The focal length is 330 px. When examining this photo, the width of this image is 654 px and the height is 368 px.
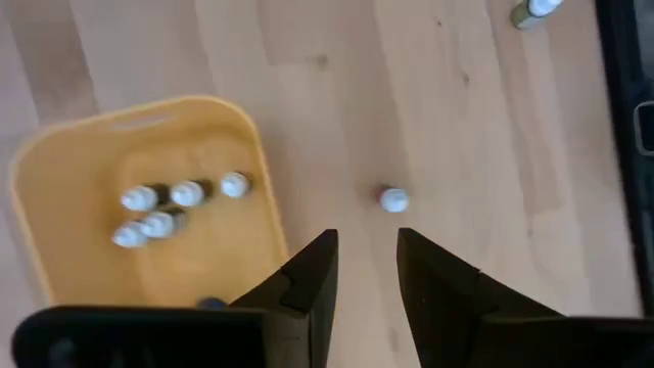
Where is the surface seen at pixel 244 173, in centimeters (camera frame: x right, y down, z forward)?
(-6.9, -1.2, 26.9)

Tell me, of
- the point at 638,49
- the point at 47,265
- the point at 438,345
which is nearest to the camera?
the point at 438,345

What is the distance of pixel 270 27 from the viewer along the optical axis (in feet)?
0.877

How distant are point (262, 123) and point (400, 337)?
221mm

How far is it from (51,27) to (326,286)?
1.023ft

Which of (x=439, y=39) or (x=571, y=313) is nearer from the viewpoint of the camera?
(x=439, y=39)

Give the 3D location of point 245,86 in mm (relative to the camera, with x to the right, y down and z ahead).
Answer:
(-68, -82, 268)

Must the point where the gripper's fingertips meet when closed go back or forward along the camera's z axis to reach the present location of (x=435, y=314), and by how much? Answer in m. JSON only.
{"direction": "back", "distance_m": 0.041}

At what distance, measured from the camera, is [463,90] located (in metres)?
0.285

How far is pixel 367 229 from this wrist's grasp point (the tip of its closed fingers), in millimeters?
176

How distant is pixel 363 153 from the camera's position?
280 mm

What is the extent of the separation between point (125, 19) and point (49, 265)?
0.189 m

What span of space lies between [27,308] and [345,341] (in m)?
0.260

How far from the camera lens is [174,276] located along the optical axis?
10.57 inches

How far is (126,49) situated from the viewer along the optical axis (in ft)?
0.847

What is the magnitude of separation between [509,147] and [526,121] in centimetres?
2.9

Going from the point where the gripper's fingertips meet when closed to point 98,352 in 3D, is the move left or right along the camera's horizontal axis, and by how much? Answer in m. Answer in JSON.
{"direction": "left", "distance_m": 0.035}

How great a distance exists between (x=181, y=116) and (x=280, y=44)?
106mm

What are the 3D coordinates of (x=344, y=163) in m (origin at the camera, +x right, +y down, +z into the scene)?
(0.012, -0.021, 0.279)

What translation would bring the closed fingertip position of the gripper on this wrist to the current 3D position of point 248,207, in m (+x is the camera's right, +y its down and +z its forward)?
(-0.077, -0.003, 0.161)

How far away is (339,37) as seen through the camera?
0.273m

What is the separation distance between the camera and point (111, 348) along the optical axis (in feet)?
0.115

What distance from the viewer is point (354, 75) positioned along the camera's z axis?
0.904 feet

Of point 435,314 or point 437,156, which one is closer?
point 435,314

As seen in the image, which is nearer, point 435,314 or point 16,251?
point 435,314

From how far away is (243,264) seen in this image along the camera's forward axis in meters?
0.273

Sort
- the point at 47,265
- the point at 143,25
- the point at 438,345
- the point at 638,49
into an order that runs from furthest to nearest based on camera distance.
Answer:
the point at 638,49 → the point at 143,25 → the point at 47,265 → the point at 438,345
